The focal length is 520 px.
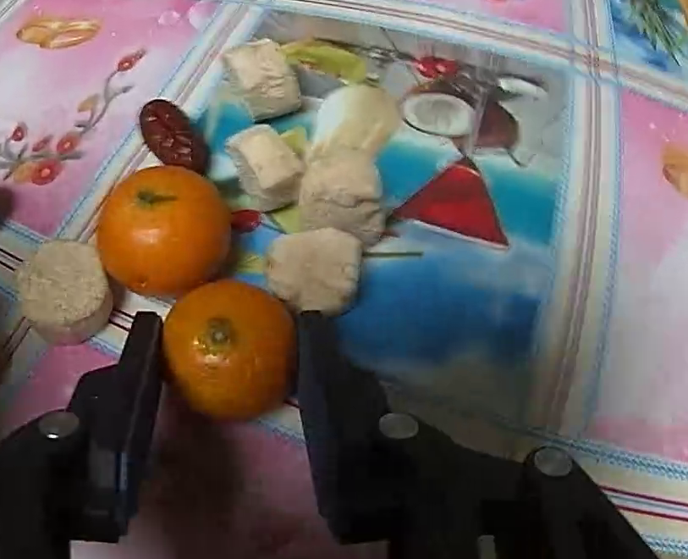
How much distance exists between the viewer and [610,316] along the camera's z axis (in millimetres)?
136

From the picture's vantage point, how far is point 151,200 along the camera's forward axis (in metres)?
0.12

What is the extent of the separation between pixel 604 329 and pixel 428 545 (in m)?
0.10

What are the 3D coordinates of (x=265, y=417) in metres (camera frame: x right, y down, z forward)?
(-0.018, 0.035, 0.127)

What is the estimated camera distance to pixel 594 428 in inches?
4.85

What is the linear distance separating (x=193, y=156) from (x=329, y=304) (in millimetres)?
65

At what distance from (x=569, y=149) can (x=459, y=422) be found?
9.6 centimetres

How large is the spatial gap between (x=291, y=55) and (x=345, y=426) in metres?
0.15

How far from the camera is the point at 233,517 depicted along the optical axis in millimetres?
115

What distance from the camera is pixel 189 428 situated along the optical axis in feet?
0.41

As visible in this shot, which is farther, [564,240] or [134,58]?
[134,58]

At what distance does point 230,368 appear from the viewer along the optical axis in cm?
10.7

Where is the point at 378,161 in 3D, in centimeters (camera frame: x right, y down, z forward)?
(1.1, -3.6, 16.1)

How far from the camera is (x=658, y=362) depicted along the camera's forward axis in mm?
130

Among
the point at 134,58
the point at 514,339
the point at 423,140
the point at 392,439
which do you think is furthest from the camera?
the point at 134,58

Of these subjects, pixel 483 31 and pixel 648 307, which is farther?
pixel 483 31

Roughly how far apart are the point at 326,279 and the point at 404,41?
0.11 metres

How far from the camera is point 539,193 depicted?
154 mm

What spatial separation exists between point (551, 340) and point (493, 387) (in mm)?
21

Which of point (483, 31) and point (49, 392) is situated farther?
point (483, 31)

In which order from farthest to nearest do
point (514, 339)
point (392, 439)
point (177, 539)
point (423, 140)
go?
1. point (423, 140)
2. point (514, 339)
3. point (177, 539)
4. point (392, 439)

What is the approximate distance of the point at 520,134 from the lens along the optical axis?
16.4 centimetres

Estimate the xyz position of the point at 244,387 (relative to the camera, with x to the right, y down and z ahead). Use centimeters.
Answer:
(-2.0, 2.3, 10.9)
